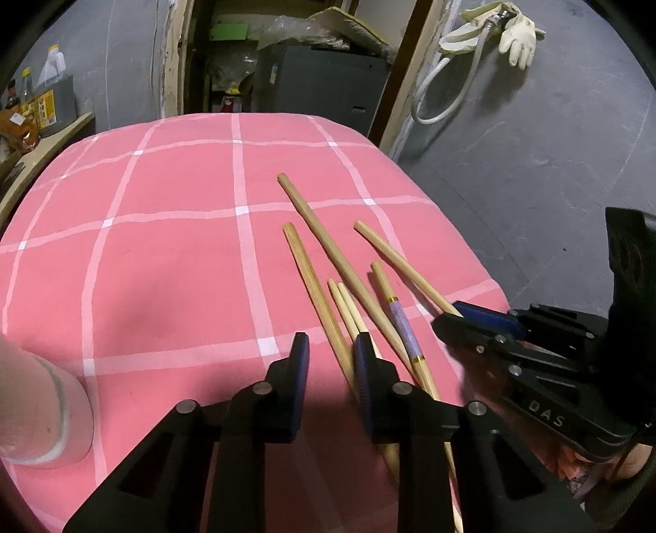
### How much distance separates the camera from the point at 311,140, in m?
Around 0.253 meters.

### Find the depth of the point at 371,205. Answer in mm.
Around 207 millimeters.

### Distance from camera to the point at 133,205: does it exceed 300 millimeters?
No.

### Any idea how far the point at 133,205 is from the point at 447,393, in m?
Around 0.249 meters.

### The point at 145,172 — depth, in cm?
Around 16.2 centimeters.

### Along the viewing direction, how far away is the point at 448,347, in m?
Around 0.144 meters.

